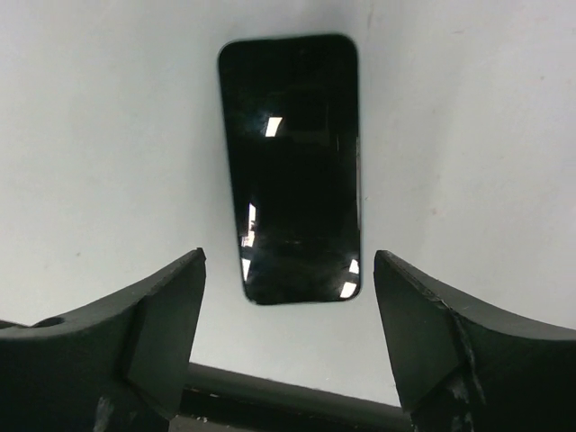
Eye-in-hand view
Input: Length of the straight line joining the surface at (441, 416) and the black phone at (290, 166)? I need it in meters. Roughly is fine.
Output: 0.13 meters.
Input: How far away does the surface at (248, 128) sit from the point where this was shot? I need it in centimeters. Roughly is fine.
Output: 19 centimeters.
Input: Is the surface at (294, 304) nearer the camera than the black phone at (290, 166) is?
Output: Nope.
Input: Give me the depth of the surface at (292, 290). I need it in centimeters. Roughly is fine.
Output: 21 centimeters.
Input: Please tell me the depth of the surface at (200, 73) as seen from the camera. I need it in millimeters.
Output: 183 millimeters.
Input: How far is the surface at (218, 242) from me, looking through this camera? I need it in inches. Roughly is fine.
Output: 8 inches.
